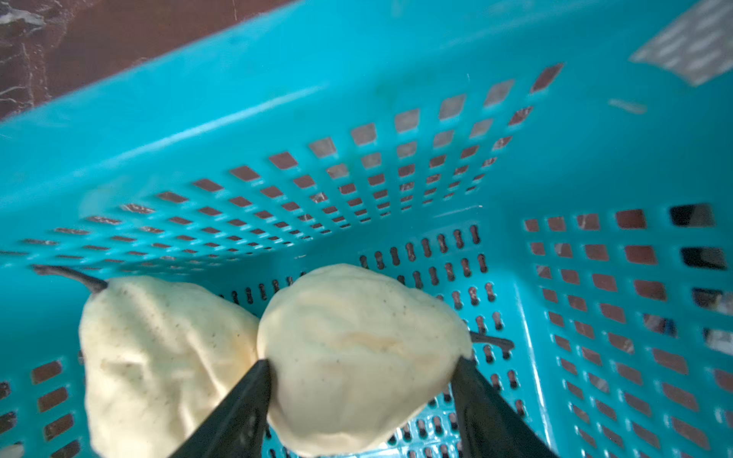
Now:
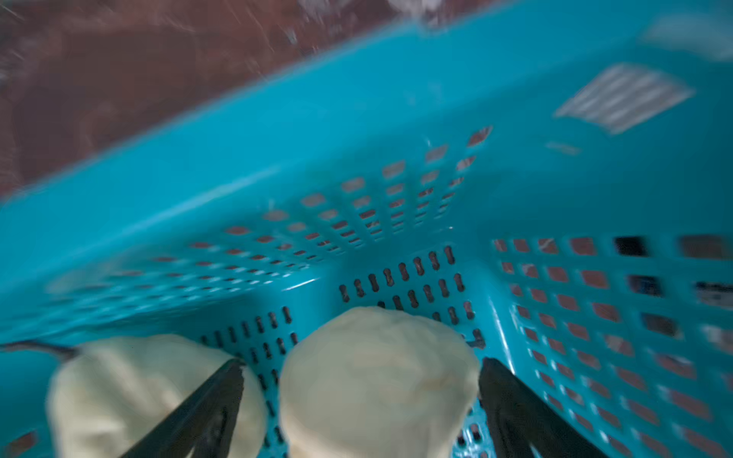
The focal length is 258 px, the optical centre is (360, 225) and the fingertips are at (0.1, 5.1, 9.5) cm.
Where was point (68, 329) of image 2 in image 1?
[100, 261]
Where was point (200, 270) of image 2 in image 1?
[235, 210]
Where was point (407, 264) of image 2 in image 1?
[430, 240]
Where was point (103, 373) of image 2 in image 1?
[131, 307]
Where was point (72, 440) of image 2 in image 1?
[101, 365]
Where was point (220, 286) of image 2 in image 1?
[247, 238]
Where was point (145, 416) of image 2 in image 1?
[170, 353]
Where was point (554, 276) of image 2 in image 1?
[592, 254]
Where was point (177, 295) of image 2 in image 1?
[206, 240]
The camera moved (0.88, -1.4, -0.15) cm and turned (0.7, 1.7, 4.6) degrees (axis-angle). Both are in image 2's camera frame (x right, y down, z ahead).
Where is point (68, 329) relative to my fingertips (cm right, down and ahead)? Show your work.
In image 1: (100, 261)
Lens distortion: small, but non-square pixels can throw off triangulation
Depth by eye ≈ 9.1 cm
Right of the camera ≈ -10.3 cm
Down from the camera ≈ 3.4 cm
Offset = (right, down, depth) − fingertips = (-10.3, 3.4, 9.1) − (0.1, 5.1, 9.5) = (-10.4, -1.7, -0.4) cm
Between the fingers? no
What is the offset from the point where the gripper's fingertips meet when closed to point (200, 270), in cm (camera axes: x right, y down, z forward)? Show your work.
In image 1: (235, 210)
Lens distortion: small, but non-square pixels can throw off triangulation
Depth by eye ≈ 8.3 cm
Right of the camera ≈ -5.1 cm
Down from the camera ≈ 1.3 cm
Offset = (right, down, depth) − fingertips = (-5.1, 1.3, 8.3) − (0.1, 5.1, 9.5) = (-5.2, -3.8, -1.2) cm
Between the fingers? no
